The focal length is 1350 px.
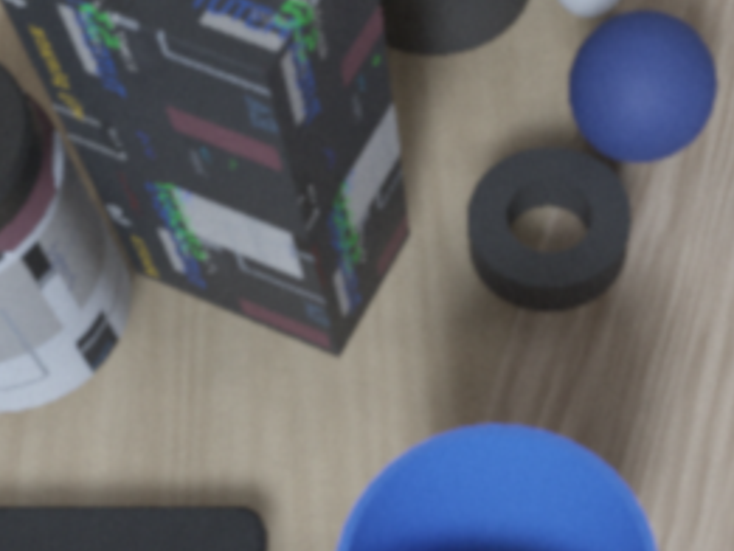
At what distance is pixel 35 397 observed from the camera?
19.34 inches

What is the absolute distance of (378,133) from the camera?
1.482ft

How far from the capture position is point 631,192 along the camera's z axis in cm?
52.4

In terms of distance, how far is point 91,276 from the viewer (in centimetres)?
47.3

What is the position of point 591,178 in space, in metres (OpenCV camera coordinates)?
(0.084, -0.036, 0.506)

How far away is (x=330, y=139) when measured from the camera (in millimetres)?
416

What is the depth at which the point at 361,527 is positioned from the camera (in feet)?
1.19

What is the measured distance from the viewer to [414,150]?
545 millimetres

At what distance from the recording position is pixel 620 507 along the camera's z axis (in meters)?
0.36

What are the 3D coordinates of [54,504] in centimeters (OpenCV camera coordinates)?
(-11.0, 8.1, 48.2)

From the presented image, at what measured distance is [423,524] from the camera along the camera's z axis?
394 millimetres
